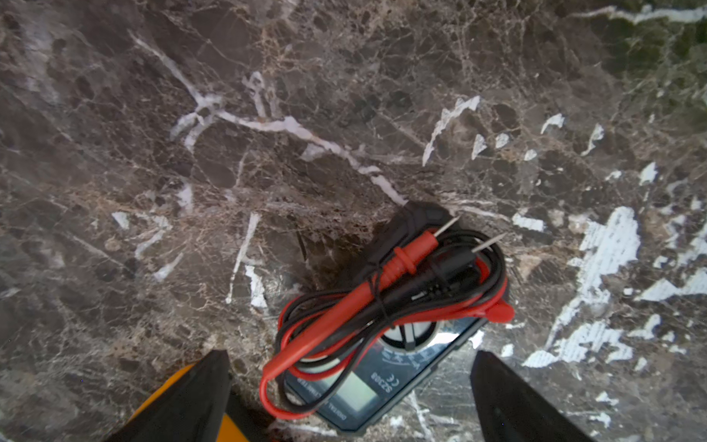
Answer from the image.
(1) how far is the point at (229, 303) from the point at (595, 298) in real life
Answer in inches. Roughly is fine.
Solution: 9
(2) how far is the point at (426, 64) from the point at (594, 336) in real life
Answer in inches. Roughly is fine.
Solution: 7
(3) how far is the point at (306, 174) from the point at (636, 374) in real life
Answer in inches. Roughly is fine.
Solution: 9
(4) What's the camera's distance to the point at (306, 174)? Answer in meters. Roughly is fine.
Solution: 0.14
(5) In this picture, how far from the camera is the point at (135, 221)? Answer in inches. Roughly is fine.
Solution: 6
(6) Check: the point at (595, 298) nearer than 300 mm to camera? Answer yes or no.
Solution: Yes
